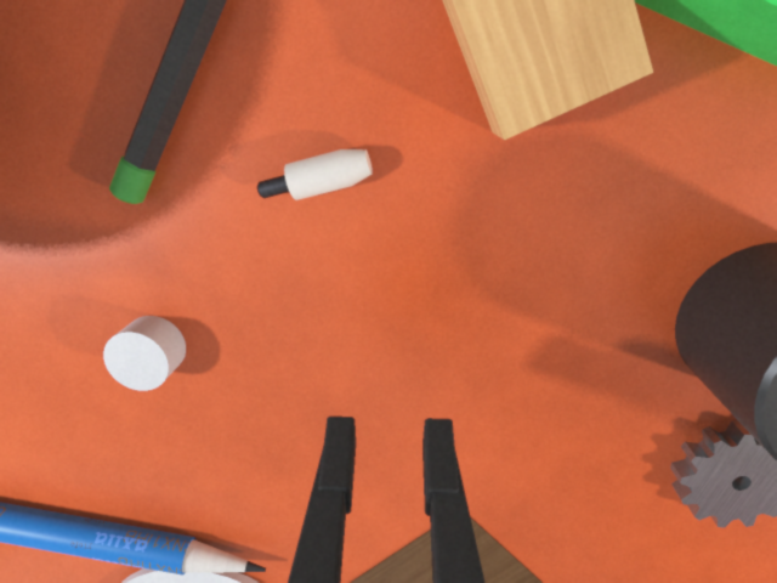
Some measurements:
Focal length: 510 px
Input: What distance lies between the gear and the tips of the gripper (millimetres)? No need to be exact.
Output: 135 mm
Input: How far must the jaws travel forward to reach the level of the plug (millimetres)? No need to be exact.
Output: 61 mm
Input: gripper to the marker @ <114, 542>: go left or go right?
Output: left
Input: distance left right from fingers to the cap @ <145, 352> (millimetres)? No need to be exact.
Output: left: 85 mm
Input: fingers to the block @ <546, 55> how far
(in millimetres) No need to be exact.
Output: 102 mm
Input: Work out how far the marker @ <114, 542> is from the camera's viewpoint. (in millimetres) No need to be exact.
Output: 215 mm
